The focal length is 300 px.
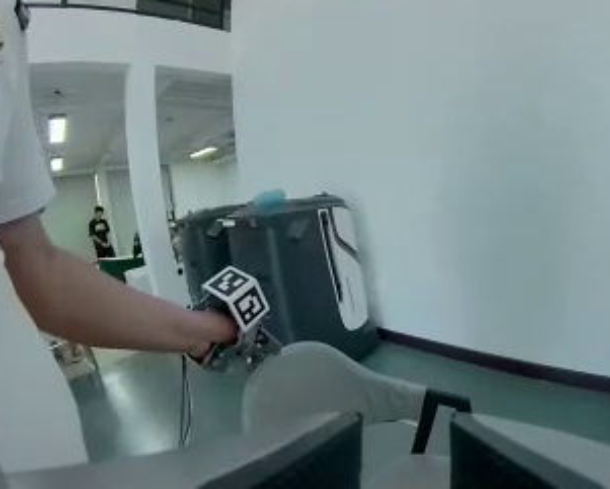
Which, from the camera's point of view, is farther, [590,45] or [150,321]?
[590,45]

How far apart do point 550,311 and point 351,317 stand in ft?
3.817

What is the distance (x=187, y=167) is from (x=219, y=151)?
49.00 inches

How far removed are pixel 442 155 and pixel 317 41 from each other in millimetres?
1321

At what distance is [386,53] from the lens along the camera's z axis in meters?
1.709

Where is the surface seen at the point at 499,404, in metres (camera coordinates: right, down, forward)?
(0.958, 0.839, 1.230)

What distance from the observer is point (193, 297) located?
2.512 metres

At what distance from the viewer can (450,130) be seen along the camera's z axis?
1495 millimetres

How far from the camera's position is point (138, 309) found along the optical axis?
460 mm

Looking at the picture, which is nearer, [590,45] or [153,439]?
[590,45]

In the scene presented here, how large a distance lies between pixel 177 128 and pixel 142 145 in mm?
3243

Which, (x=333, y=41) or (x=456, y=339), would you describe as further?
(x=333, y=41)

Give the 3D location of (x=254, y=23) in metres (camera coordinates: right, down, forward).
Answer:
(-0.567, -1.991, 2.620)

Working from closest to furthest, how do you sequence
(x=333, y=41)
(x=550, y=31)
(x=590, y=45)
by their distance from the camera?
(x=590, y=45) → (x=550, y=31) → (x=333, y=41)

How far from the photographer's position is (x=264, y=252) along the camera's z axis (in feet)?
5.369

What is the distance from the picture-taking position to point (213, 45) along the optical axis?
2858 millimetres

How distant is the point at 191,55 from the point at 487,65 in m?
2.588

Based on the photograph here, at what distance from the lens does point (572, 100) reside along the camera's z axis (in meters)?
0.996

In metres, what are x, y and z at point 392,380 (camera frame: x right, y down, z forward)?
(0.208, 0.348, 0.715)

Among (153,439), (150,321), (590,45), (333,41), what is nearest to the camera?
(150,321)

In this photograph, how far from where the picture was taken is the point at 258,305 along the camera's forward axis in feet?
1.750

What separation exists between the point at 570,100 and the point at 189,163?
792.1 centimetres

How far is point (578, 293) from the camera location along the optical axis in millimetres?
1099
